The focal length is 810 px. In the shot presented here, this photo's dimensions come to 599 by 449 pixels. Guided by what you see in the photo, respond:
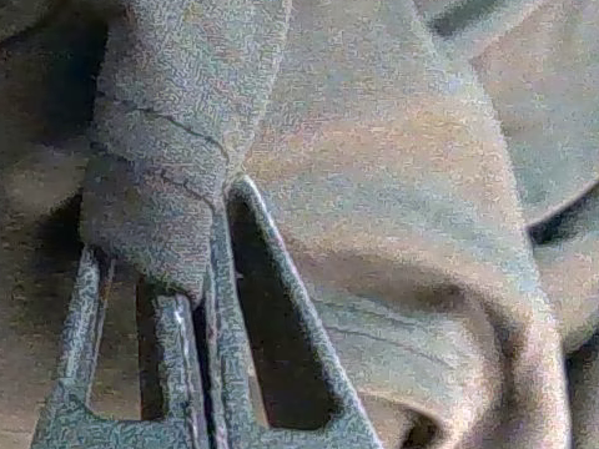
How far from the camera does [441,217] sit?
0.629 feet

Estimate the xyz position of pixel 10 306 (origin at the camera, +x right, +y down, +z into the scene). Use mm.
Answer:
(-48, 14, 130)

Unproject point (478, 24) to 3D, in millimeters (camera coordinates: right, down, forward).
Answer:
(43, -50, 218)

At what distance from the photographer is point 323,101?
16.1 centimetres

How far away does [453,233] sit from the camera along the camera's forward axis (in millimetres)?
194

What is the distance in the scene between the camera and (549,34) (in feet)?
0.821

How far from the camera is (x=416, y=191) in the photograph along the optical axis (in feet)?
0.614

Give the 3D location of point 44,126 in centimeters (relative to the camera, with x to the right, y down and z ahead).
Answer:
(-4.4, -1.7, 13.6)

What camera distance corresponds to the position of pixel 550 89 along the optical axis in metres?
0.258

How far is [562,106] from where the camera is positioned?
0.262 metres

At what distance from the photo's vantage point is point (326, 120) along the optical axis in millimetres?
161

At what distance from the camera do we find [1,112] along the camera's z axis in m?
0.134
